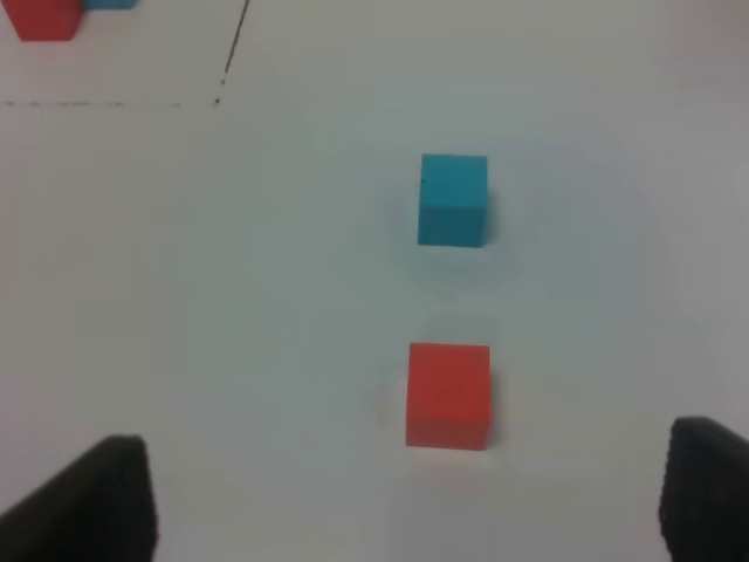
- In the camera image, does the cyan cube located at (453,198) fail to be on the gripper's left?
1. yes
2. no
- 1
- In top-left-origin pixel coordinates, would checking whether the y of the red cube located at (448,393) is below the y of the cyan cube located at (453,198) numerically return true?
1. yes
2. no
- 2
